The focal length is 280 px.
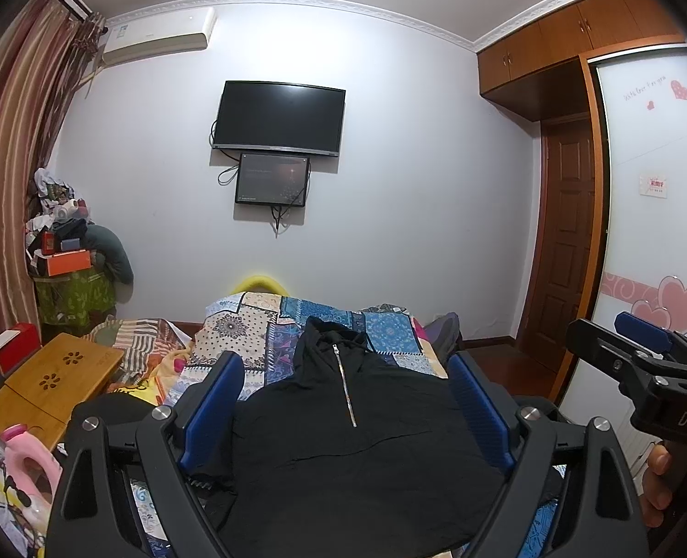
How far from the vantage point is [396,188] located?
65.55 inches

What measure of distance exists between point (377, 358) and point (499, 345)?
204.7 centimetres

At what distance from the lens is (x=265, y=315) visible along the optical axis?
33.44 inches

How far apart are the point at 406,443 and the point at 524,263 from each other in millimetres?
2260

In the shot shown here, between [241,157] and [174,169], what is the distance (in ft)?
1.377

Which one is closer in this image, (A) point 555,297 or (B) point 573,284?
(B) point 573,284

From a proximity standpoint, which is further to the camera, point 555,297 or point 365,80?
point 555,297

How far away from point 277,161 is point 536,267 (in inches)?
81.91

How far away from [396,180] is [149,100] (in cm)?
167.2

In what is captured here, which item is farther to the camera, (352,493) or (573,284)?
(573,284)

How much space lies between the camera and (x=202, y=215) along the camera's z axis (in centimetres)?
143.3

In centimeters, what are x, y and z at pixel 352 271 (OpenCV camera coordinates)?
(5.3, -4.8, 172.4)

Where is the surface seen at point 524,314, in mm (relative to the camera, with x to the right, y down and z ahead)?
(1550, 304, 2061)

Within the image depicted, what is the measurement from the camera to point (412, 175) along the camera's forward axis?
166.9 centimetres

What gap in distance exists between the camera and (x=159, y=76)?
1135mm

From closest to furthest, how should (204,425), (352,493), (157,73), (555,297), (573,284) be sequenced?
1. (204,425)
2. (352,493)
3. (157,73)
4. (573,284)
5. (555,297)

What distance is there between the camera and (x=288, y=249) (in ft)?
5.252

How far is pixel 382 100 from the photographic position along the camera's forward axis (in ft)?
4.961

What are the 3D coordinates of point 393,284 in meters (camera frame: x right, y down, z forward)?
(0.321, 0.038, 1.811)

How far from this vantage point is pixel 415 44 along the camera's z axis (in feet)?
4.747

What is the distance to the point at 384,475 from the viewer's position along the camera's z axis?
323mm

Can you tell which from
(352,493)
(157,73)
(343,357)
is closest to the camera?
(352,493)

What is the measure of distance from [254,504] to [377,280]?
1.560m
